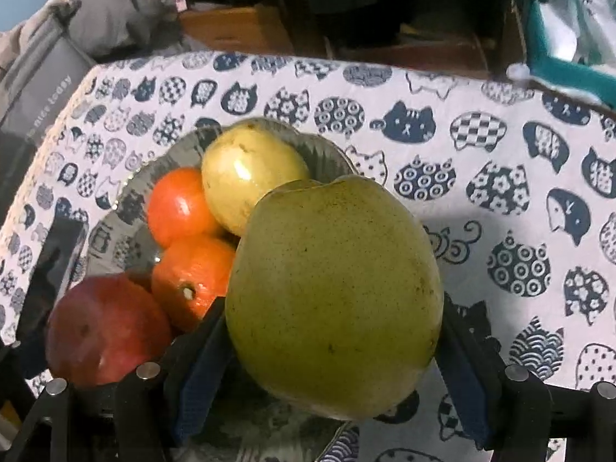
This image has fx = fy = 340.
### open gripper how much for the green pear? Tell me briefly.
The physical width of the green pear comes out to 2.5 inches.

